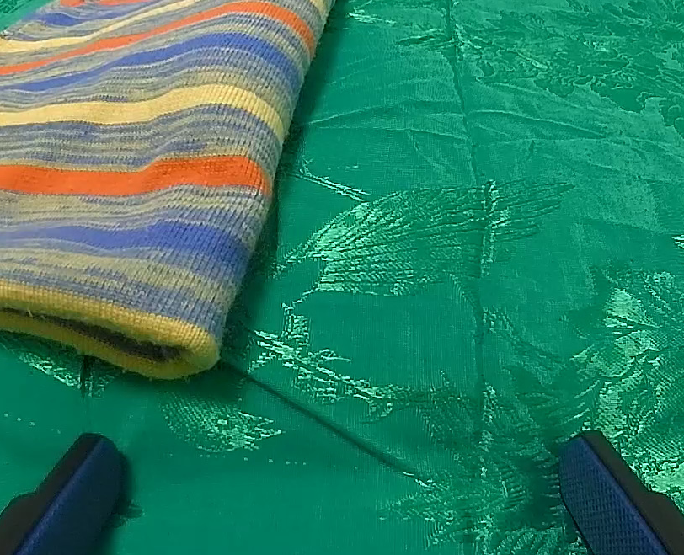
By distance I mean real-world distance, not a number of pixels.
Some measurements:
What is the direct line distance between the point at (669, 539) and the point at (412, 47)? 7.6 inches.
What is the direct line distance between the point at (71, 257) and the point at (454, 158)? 4.2 inches.
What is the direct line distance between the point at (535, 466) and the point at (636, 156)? 4.4 inches.
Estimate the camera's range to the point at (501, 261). 4.7 inches.
